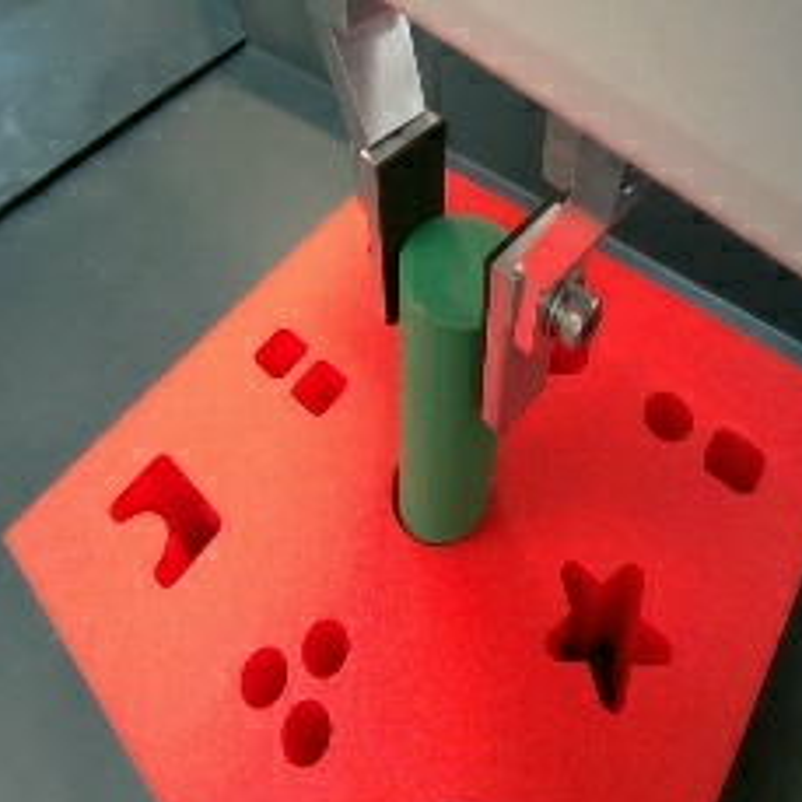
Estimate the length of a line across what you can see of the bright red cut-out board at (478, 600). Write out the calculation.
Real size ~ 24.0 cm
Edges: (93, 452), (750, 705)
Apparent size = sqrt((750 - 93)**2 + (705 - 452)**2) = 704 px
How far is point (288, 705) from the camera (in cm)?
16.6
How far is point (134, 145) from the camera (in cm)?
41.5
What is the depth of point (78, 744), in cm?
21.6
